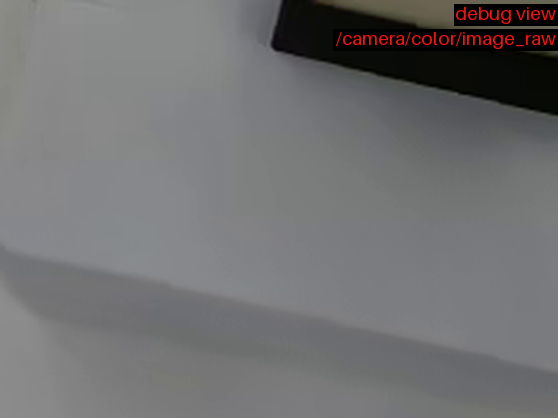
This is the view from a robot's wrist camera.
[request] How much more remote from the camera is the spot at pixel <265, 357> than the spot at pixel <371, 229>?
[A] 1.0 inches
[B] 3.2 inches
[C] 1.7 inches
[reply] B
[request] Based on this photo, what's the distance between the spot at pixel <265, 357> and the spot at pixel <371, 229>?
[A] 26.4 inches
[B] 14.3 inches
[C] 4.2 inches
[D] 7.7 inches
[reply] C
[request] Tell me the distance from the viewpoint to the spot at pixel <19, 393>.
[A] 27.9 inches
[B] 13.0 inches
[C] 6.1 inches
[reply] B
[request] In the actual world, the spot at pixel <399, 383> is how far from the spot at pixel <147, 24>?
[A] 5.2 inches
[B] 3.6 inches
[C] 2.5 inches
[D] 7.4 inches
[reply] D
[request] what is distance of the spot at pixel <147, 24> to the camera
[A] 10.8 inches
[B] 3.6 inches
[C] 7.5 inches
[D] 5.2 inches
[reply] A
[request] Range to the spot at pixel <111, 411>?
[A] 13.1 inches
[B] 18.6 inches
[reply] A
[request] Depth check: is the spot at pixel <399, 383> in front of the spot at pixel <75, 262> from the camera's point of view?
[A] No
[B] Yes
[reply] A
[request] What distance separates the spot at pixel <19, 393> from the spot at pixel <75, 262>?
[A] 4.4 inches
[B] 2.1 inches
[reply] A
